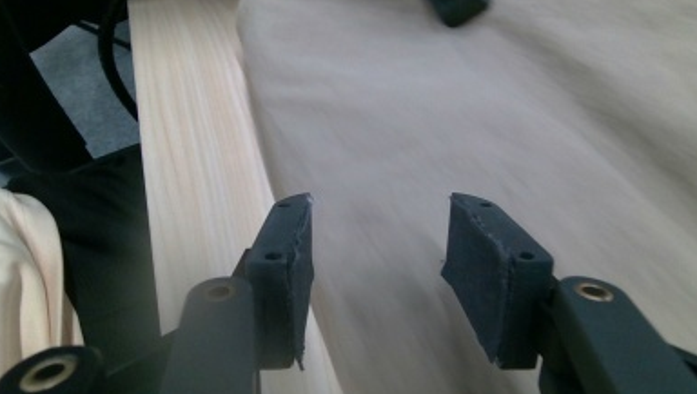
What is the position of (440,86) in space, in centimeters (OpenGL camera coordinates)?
(4.7, 5.7, -20.4)

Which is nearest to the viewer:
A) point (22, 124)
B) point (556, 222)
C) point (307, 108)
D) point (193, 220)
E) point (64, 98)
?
point (556, 222)

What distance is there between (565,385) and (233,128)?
185 mm

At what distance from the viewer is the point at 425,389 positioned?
0.13 meters

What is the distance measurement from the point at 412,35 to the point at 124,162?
0.772 ft

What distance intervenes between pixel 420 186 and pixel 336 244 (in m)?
0.04

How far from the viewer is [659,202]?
0.15 m

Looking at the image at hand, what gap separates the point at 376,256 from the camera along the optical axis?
0.16 metres

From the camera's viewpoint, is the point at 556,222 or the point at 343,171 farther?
the point at 343,171

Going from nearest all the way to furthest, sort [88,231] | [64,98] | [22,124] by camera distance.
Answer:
[88,231]
[22,124]
[64,98]

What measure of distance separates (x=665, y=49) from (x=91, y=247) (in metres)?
0.34

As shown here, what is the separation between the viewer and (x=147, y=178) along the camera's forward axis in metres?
0.20

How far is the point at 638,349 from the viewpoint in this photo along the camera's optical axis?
0.182ft

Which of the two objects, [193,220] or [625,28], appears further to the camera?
[625,28]

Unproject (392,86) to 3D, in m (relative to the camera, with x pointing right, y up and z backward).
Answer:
(0.023, 0.058, -0.208)

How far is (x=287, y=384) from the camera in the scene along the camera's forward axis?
13.6 cm

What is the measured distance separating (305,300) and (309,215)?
0.02 meters

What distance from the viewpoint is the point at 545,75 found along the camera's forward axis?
0.20 metres

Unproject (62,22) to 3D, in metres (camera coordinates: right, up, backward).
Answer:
(-0.920, 0.560, -1.255)

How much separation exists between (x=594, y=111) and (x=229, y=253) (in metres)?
0.18

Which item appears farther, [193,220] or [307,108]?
[307,108]

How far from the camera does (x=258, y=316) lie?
0.243 feet

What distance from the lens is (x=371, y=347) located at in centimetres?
13.9
